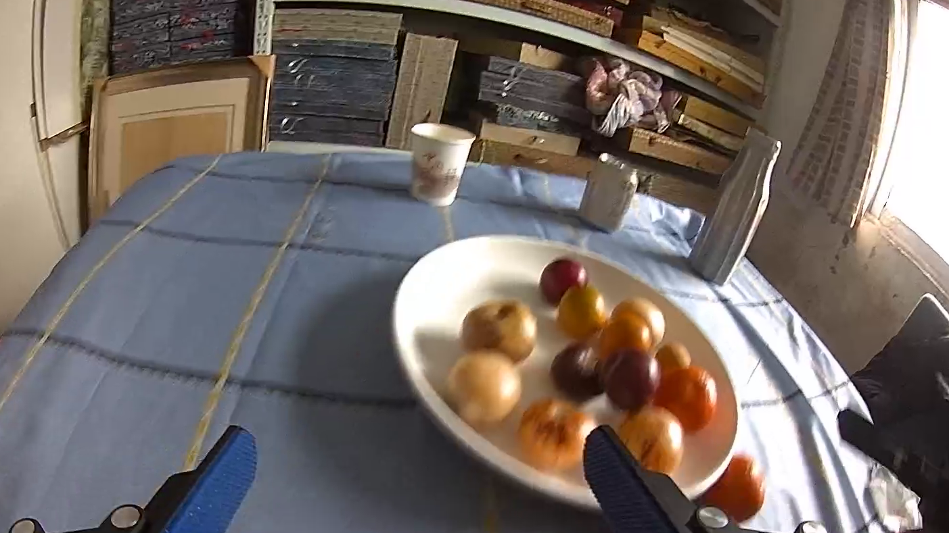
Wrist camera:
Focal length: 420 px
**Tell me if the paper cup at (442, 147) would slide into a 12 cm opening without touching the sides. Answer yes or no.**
Yes

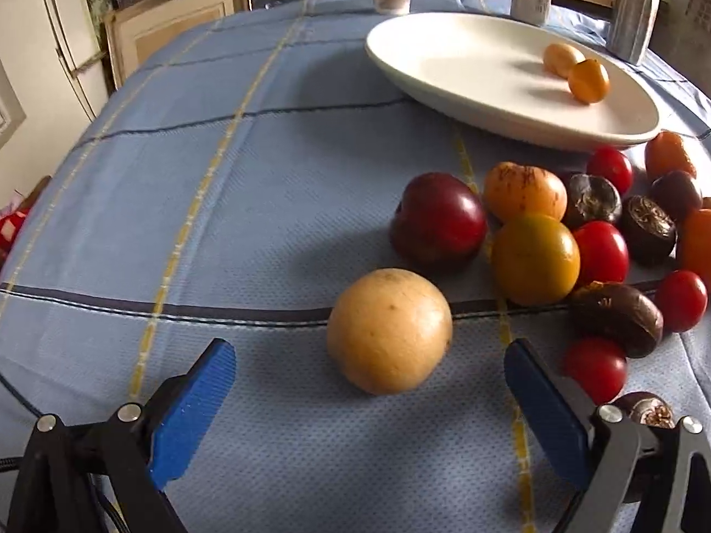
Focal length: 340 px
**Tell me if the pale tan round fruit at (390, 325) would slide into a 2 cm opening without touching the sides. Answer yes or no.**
No

